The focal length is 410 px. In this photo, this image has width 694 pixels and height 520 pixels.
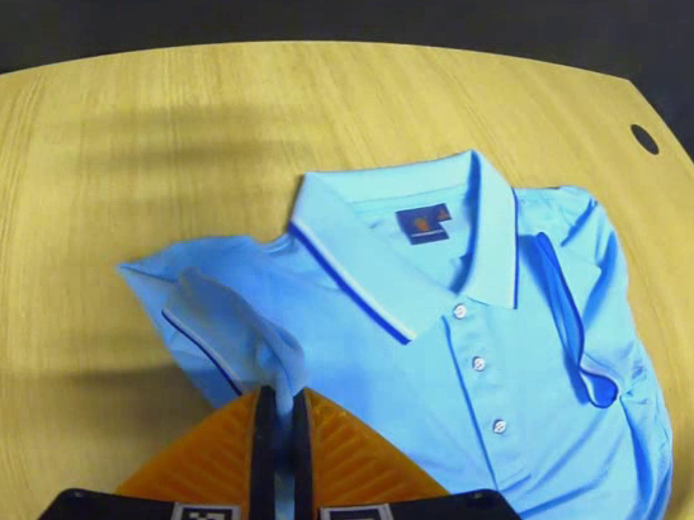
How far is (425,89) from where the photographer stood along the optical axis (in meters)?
0.33

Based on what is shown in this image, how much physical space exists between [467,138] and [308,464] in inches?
11.88

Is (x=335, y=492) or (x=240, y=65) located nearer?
(x=335, y=492)

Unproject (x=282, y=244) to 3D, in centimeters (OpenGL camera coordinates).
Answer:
(-3.7, 1.0, -23.0)

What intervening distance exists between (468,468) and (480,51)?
0.44m

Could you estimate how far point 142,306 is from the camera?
0.19 meters

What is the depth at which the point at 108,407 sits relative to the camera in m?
0.17

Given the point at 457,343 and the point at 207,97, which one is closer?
the point at 457,343

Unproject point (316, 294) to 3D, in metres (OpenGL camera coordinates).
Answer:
(-0.016, -0.022, -0.221)

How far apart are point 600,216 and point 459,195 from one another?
13.9 cm

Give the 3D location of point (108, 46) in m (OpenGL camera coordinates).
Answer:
(-0.195, 0.203, -0.252)

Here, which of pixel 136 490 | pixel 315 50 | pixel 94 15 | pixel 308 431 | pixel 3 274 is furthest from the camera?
pixel 315 50

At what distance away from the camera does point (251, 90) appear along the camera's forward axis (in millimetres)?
283

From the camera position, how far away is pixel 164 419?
171 mm

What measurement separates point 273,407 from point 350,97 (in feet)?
0.89

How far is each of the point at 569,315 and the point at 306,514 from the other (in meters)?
0.24

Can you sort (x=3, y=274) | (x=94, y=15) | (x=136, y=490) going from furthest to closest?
(x=94, y=15) → (x=3, y=274) → (x=136, y=490)

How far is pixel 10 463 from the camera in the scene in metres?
0.13

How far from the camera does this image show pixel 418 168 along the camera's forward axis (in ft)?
0.90

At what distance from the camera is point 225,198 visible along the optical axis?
0.24 m

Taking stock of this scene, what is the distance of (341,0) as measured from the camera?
0.896ft

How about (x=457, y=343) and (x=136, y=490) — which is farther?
(x=457, y=343)

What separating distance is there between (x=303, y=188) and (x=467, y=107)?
19.6 centimetres
